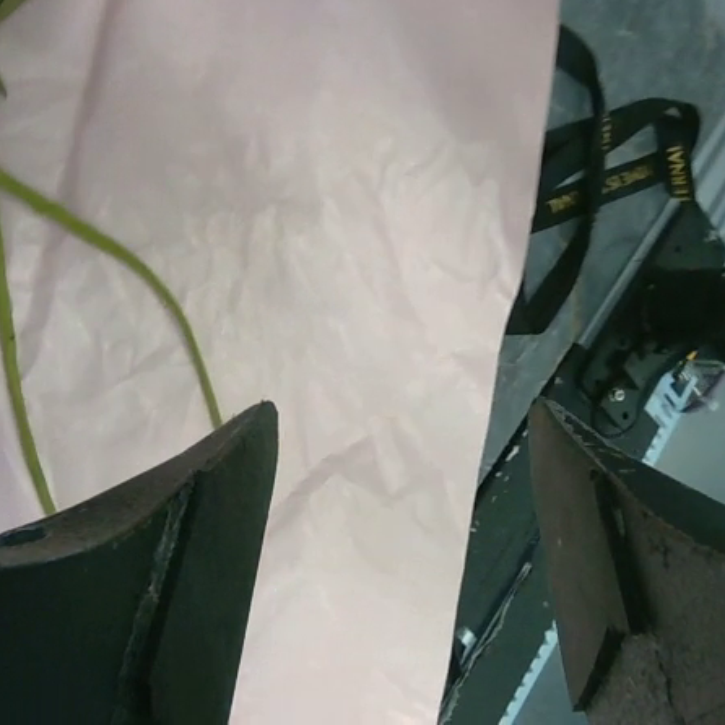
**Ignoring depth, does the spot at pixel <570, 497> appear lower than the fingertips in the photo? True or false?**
True.

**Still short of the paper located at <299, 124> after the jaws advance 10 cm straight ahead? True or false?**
True.

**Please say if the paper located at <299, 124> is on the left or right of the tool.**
left

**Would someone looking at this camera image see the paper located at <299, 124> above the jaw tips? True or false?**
True.

